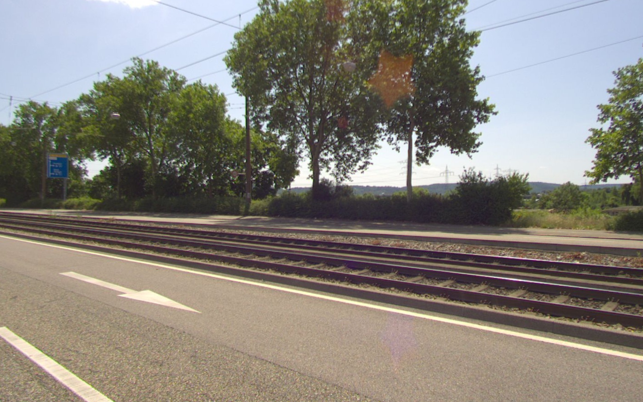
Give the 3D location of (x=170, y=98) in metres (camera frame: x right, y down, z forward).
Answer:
(-14.69, -9.77, 45.07)

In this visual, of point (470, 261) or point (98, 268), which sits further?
point (470, 261)

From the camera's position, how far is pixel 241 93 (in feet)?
109

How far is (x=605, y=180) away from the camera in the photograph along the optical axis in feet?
70.9

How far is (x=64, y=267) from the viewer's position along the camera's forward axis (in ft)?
33.2

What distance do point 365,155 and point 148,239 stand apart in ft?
64.8

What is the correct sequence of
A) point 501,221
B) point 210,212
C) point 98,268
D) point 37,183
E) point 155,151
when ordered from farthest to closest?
point 37,183 > point 155,151 > point 210,212 > point 501,221 > point 98,268

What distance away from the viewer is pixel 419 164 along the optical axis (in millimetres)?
34457

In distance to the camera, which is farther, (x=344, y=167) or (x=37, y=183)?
(x=37, y=183)

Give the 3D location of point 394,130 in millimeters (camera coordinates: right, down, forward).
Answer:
(4982, -4662, 30818)

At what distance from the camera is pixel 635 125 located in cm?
2089

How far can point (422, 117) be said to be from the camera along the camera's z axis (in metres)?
30.9

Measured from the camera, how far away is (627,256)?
10393mm

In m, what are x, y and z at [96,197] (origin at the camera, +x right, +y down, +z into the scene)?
(-36.56, -0.65, 76.10)

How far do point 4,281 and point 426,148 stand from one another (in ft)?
93.1

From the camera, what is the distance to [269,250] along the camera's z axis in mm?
13234

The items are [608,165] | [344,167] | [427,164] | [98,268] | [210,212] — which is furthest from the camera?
[210,212]

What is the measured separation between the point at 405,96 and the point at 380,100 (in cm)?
166

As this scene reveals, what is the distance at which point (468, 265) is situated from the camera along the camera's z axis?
10.1 meters

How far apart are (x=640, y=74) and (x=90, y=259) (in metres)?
24.9

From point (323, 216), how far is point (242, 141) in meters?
14.8

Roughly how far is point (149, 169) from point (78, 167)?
30.0 meters

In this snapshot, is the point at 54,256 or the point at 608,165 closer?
the point at 54,256
